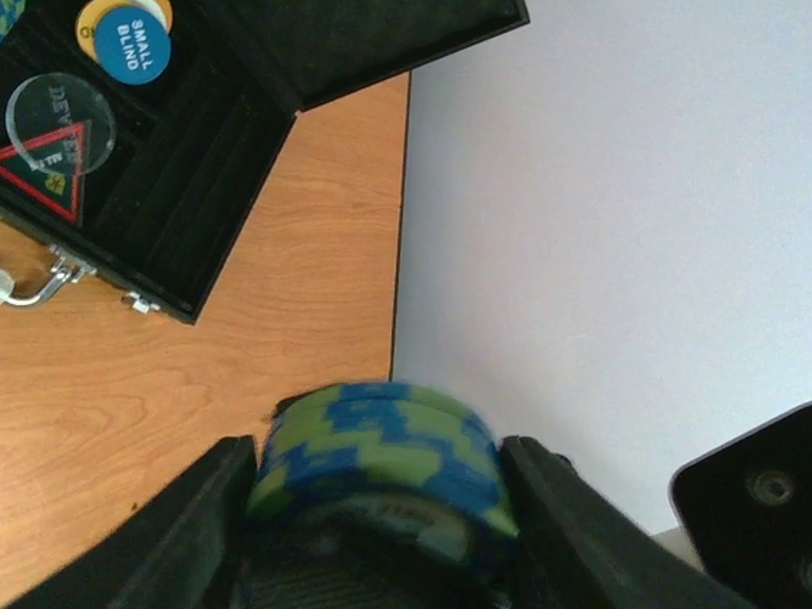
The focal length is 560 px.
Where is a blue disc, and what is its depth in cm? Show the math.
Pixel: (132, 42)
Opposite edges: (132, 6), (132, 83)
Size in the image = 83 - 6 = 77 px
Real size ≈ 4.8 cm
Depth = focal length × real size / size in the image = 560 × 4.8 / 77 = 34.9 cm
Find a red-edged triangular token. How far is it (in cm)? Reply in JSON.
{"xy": [59, 192], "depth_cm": 35.1}
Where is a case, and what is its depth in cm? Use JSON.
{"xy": [299, 13], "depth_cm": 42.5}
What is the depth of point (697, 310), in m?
0.580
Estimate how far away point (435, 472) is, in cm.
7.5
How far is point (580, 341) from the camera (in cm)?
65.0
